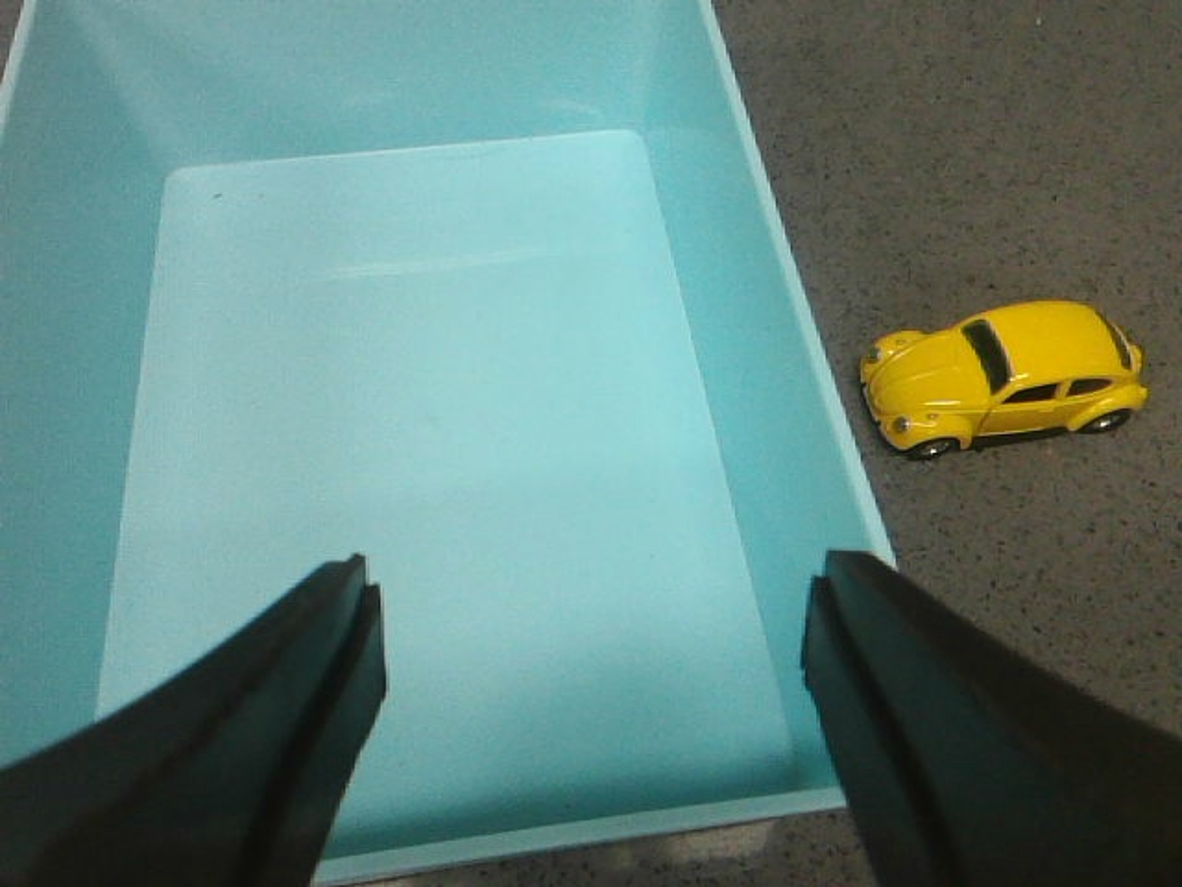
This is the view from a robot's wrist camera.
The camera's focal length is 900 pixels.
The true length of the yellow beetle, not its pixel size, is ten centimetres.
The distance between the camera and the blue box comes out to thirty-eight centimetres.
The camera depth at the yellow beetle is thirty-two centimetres.
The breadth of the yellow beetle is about five centimetres.
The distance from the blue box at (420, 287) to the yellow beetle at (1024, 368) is twenty-three centimetres.
